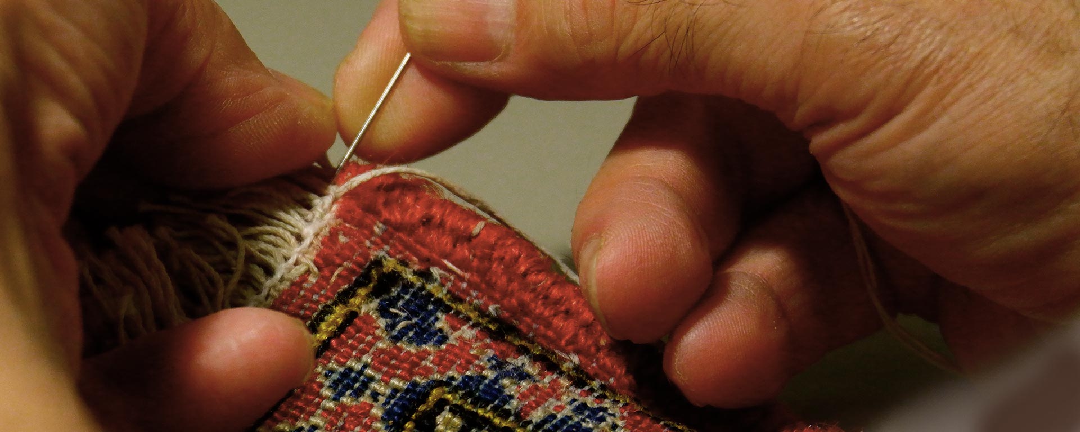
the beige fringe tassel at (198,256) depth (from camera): 10.3 cm.
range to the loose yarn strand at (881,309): 12.0 cm.
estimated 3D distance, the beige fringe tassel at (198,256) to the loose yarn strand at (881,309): 8.2 cm.
